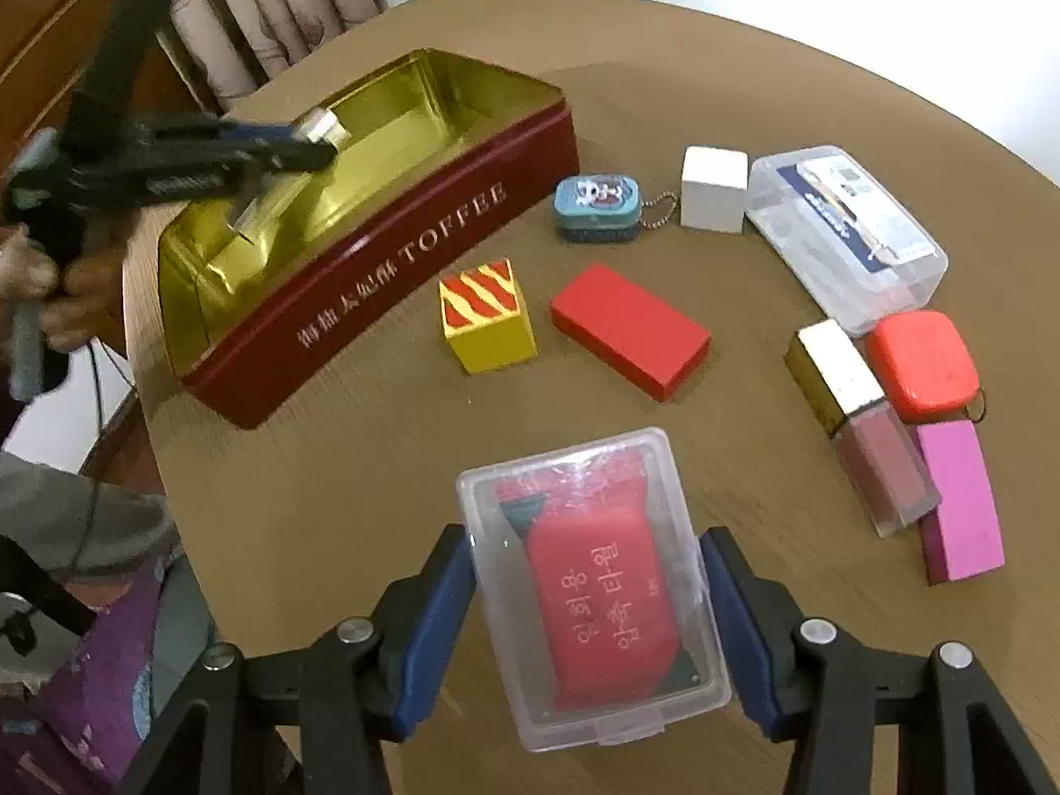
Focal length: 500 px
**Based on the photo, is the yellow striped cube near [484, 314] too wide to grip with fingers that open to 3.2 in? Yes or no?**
no

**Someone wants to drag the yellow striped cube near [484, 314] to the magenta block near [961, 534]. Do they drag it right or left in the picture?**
right

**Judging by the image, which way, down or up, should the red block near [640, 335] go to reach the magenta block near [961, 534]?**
down

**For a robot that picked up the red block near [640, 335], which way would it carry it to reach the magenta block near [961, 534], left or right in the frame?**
right

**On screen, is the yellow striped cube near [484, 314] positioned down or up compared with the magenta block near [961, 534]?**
up

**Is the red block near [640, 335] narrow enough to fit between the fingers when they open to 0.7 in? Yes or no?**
no

